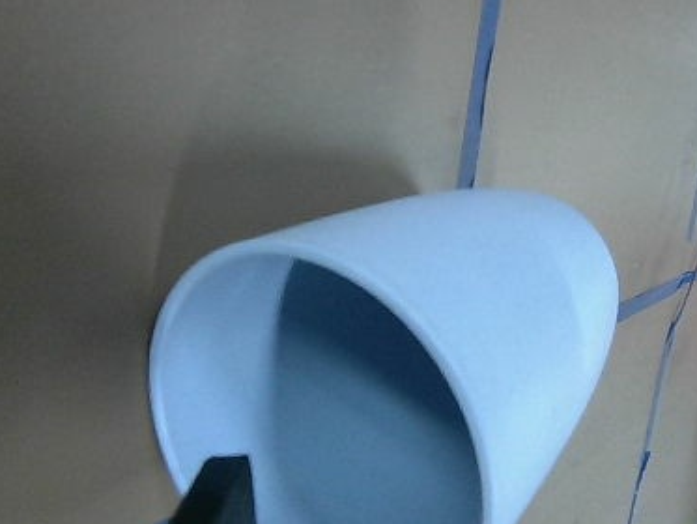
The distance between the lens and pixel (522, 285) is 7 in.
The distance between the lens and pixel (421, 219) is 7 in.
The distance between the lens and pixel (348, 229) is 7 in.
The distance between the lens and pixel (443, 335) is 6 in.
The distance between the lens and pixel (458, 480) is 8 in.
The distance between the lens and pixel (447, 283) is 6 in.
